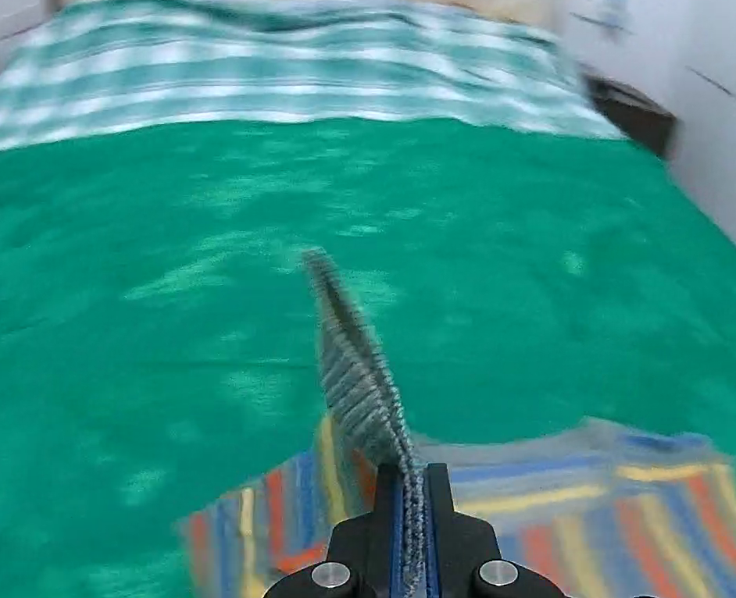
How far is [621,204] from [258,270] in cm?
53.3

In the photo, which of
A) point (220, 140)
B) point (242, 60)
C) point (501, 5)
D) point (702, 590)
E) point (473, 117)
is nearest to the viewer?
point (702, 590)

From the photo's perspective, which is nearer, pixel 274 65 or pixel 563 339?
pixel 563 339

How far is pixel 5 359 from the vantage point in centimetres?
36.4

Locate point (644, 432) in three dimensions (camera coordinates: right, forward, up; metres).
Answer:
(0.216, 0.321, -0.101)

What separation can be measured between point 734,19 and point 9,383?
207.3cm

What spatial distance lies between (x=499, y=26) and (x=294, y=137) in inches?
32.37

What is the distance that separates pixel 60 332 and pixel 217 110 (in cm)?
64.6

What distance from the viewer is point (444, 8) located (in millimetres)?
1200

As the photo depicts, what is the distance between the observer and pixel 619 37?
1438 millimetres

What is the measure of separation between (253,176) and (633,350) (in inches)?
20.71

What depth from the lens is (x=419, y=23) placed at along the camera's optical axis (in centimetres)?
114.2

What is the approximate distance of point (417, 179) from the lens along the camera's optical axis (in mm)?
659

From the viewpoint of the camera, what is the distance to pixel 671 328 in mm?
430

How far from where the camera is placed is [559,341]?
0.408m

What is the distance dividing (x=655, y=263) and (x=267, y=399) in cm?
48.1

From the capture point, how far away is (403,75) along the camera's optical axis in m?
1.034

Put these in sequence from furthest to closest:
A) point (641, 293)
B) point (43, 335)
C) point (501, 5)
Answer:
point (501, 5) > point (641, 293) > point (43, 335)

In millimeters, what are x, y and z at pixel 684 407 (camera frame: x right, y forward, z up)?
(278, 350, -90)

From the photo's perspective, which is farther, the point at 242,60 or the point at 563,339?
the point at 242,60

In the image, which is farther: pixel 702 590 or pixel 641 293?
pixel 641 293

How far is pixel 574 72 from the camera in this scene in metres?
1.234

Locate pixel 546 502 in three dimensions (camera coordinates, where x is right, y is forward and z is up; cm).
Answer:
(12.0, 28.7, -13.6)
